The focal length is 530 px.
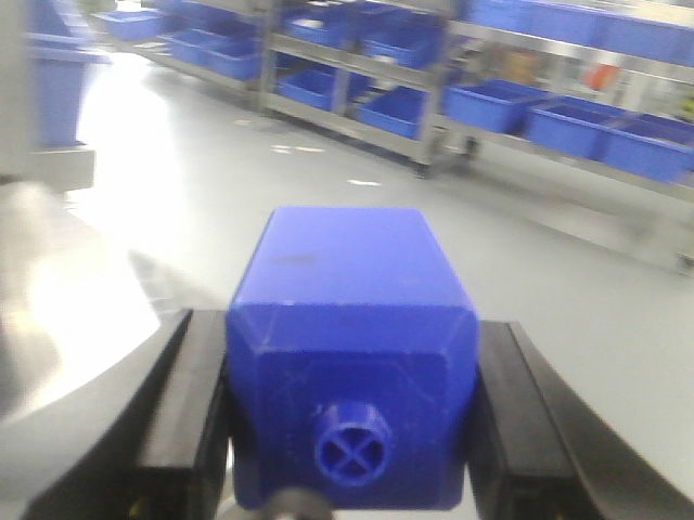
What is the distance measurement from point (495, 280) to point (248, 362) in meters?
2.138

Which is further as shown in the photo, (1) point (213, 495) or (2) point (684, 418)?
(2) point (684, 418)

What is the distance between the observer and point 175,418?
3.22 inches

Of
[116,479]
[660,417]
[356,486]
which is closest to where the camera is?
[116,479]

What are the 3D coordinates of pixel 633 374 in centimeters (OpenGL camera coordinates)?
(95.1, -44.6, -172.2)

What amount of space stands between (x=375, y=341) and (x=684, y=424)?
6.081 feet

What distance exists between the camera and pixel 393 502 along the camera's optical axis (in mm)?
98

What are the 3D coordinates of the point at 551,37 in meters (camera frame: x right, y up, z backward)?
(0.954, 0.881, -2.389)

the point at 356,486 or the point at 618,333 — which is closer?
the point at 356,486

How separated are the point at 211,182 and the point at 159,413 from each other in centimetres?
253.7

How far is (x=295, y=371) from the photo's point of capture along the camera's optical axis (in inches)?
3.43

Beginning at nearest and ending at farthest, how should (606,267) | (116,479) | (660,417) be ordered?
1. (116,479)
2. (660,417)
3. (606,267)

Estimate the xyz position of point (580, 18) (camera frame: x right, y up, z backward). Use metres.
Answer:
(1.046, 0.930, -2.307)

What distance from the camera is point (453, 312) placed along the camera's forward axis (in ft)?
0.295

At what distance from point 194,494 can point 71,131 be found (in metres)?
0.974

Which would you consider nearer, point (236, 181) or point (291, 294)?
point (291, 294)

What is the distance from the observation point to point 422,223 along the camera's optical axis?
0.497 ft

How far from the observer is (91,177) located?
3.053 feet

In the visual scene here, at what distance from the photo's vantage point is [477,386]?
94 mm

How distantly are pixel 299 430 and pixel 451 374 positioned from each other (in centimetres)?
2.8

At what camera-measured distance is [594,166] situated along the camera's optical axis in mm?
2323

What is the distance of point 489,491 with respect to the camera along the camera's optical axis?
81 mm

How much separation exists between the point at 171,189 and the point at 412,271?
2.471 metres
